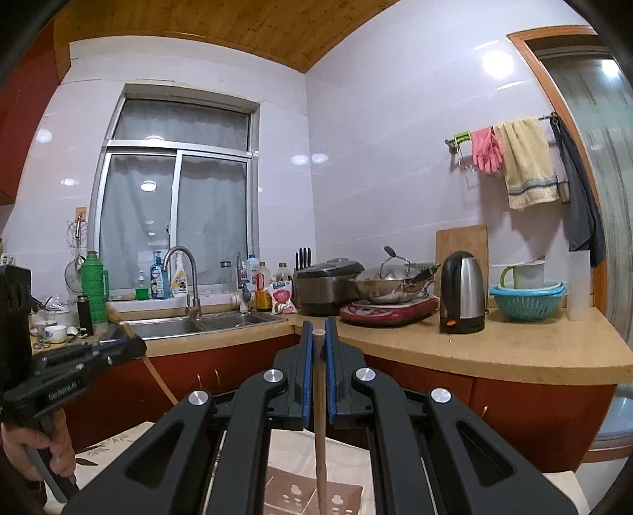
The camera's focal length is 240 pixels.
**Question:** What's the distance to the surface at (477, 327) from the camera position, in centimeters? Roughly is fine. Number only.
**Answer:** 57

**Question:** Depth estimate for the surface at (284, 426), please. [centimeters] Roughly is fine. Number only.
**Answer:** 7

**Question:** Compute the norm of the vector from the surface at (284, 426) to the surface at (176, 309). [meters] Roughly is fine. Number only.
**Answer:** 1.36

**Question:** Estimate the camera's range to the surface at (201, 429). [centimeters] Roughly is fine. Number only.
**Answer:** 5

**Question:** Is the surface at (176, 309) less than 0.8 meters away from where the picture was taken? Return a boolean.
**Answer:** false

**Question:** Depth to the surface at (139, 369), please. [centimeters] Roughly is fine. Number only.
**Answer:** 59

